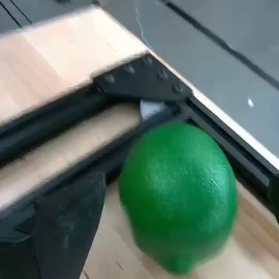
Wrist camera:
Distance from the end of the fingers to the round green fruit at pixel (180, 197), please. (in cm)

1.6 cm

